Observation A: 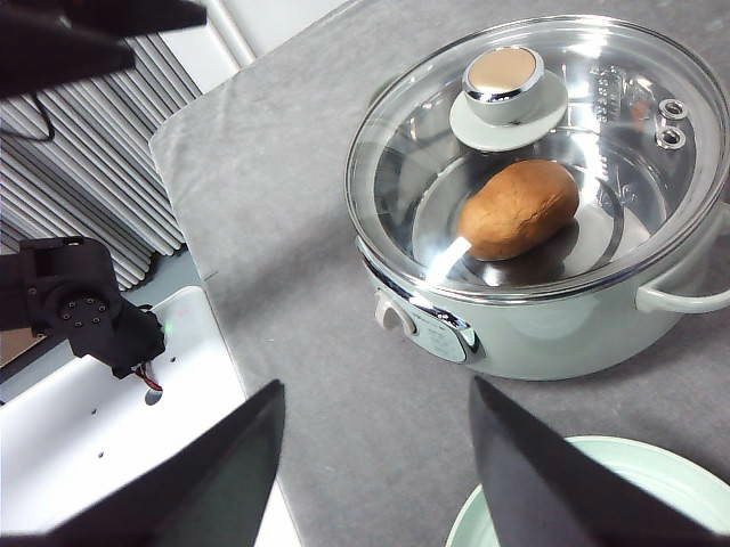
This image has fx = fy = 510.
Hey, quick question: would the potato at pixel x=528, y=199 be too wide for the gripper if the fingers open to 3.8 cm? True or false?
True
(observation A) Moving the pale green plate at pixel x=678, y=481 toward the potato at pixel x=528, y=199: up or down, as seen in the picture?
up
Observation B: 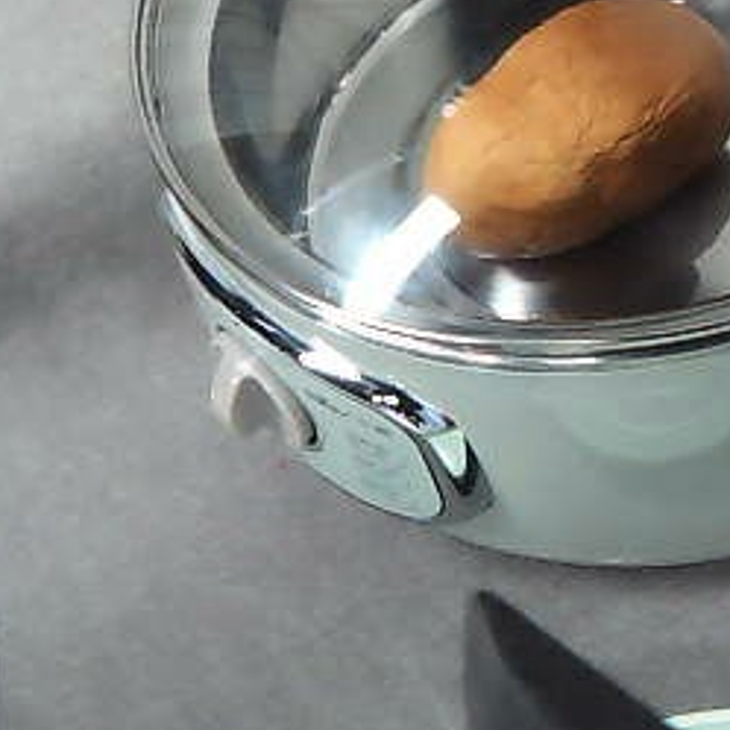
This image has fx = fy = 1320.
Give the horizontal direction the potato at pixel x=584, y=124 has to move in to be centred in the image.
left
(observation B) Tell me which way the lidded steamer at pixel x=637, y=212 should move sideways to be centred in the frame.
left
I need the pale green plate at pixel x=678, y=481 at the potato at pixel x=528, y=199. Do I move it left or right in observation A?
left
